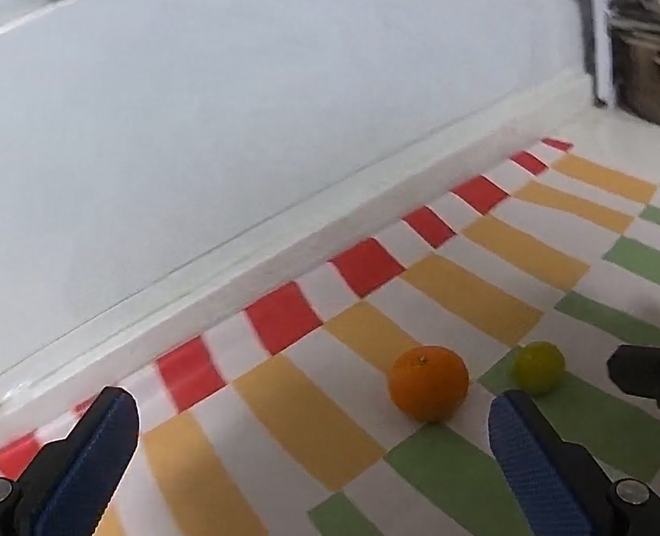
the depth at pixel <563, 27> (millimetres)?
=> 482 millimetres
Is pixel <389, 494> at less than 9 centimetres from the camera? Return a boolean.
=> False
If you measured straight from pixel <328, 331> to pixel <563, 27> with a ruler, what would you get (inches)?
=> 18.6 inches
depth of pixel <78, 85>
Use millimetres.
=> 226 millimetres
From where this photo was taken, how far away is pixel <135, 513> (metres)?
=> 0.226 metres
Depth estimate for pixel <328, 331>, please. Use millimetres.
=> 321 millimetres
